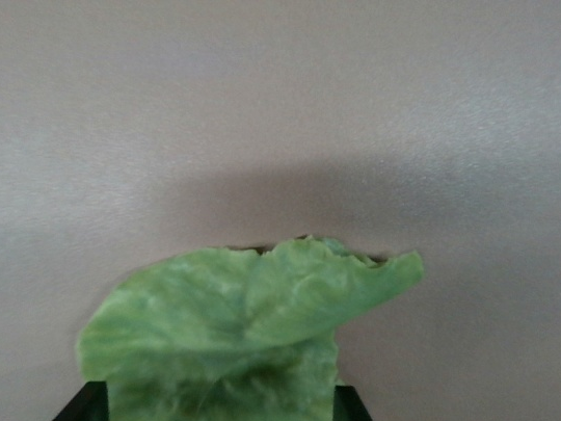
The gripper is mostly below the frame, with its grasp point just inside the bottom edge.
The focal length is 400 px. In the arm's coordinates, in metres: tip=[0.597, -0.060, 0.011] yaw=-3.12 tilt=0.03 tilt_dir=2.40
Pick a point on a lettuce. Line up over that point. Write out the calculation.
Lettuce: pixel (212, 347)
Where the gripper would land: (221, 398)
Error right in the image ≈ -0.004 m
Error up in the image ≈ 0.023 m
Image right, in the arm's axes = (cos(yaw), sin(yaw)) = (cos(-3.12), sin(-3.12)) = (-1.000, -0.022)
Image up, in the arm's axes = (-sin(yaw), cos(yaw)) = (0.022, -1.000)
Move = error right × image right + error up × image up = -0.004 × (-1.000, -0.022) + 0.023 × (0.022, -1.000) = (0.005, -0.023) m
Goal = tip + move = (0.597, -0.060) + (0.005, -0.023) = (0.602, -0.083) m
Length of the move = √(0.005² + (-0.023)²) = 0.024 m
Lined up before the move (within 0.02 m)? 0.024 ≥ 0.02, so no
